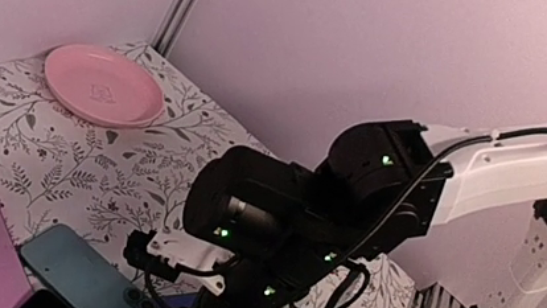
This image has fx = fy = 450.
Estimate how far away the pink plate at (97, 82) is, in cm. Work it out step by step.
Physical span ≈ 19.5 cm
Opposite edges: (46, 59), (157, 114)
Span in pixels = √((157 − 46)² + (114 − 59)²) = 124 px
Distance from the camera = focal length × physical span ÷ span in pixels = 450 × 19.5 ÷ 124 = 70.8 cm
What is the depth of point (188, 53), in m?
0.918
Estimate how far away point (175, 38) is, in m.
0.925
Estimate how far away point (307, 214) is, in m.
0.288
